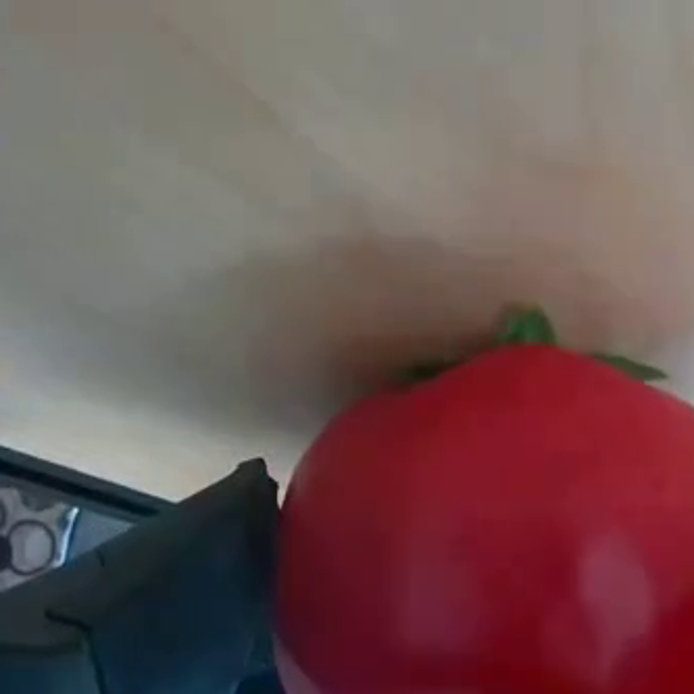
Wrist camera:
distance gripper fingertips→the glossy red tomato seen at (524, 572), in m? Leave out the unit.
0.036
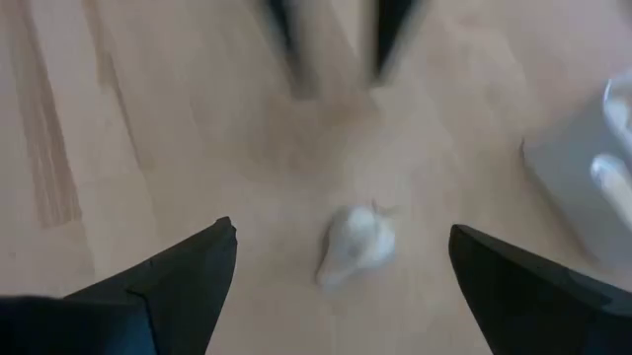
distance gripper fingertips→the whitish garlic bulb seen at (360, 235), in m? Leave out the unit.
0.096
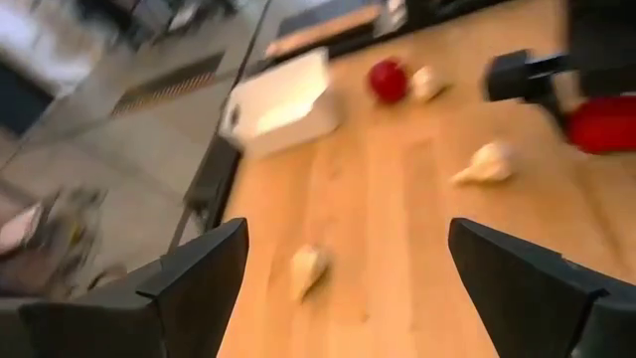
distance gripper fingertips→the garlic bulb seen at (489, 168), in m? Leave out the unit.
0.313
